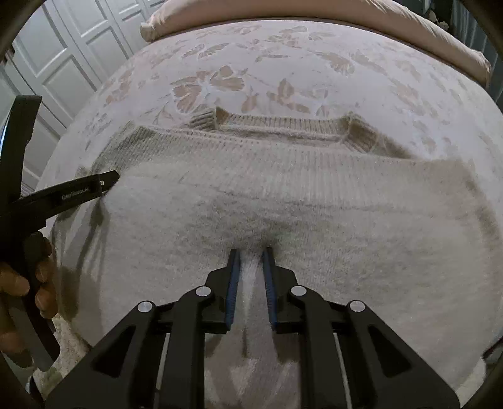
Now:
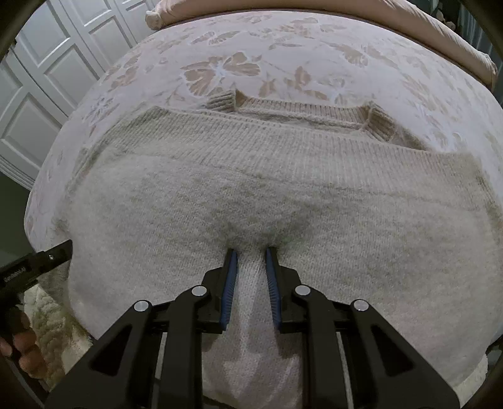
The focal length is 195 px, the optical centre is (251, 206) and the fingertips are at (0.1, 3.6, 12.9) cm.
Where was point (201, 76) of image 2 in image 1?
[188, 93]
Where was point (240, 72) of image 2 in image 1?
[225, 87]
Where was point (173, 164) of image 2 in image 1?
[155, 183]
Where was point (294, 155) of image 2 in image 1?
[267, 172]
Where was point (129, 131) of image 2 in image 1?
[119, 153]
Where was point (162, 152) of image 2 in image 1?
[147, 172]
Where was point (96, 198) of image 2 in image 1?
[89, 214]
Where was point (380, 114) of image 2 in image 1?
[361, 124]
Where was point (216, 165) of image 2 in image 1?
[192, 183]
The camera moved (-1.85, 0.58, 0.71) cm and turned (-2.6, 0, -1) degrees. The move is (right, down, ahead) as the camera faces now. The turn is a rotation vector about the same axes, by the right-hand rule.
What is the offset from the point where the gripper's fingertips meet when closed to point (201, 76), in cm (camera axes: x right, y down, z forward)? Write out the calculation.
Match in image 1: (188, 93)
Lens distortion: large, but it has little effect on this depth
Without the rotation = (188, 93) rotated by (2.6, 0, 1) degrees = (188, 80)
Parallax in x = 188 − 201 = -13 px
Pixels from centre = 188 − 251 = -63 px
Depth = (focal length × move right − pixels from centre × move ahead) ÷ parallax = (195 × (-1.85) − (-63) × 0.71) ÷ (-13) = (-360.75 − (-44.73)) ÷ (-13) = -316.02 ÷ (-13) = 24.3 cm
Right of the camera ≈ -7.6 cm
Down from the camera ≈ -19.8 cm
From the fingertips = (right, down, depth) − fingertips = (-7.6, -19.8, 24.3) − (0.1, 3.6, 12.9) = (-7.7, -23.4, 11.4) cm
Would closing now pinch that exact spot? no
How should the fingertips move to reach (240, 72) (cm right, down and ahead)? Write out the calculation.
Match in image 1: (225, 87)
Lens distortion: too large to triangulate
Estimated depth ≈ 22.3 cm
Right of the camera ≈ -1.4 cm
Down from the camera ≈ -18.5 cm
From the fingertips = (right, down, depth) − fingertips = (-1.4, -18.5, 22.3) − (0.1, 3.6, 12.9) = (-1.5, -22.1, 9.4) cm
Would closing now pinch that exact spot? no
